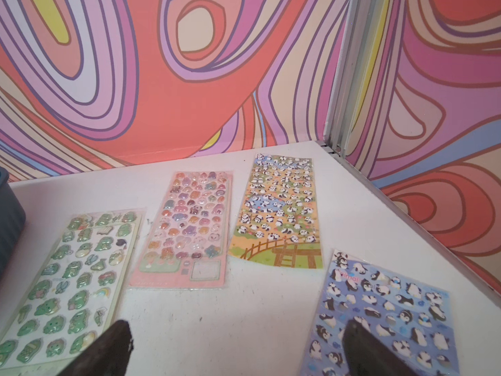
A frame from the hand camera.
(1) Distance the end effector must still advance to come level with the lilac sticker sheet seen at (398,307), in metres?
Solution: 0.075m in the pointing direction.
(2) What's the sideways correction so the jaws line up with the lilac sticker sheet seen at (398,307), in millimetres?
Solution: That's 139mm right.
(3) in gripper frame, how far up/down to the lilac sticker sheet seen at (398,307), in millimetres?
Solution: The gripper should go 73mm down.
